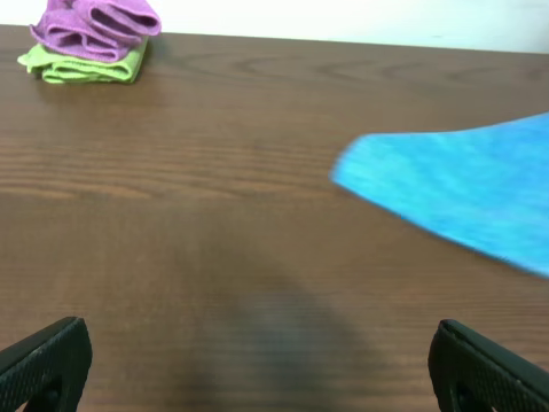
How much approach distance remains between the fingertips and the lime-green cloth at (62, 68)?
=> approximately 14.6in
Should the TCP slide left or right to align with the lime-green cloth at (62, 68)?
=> left
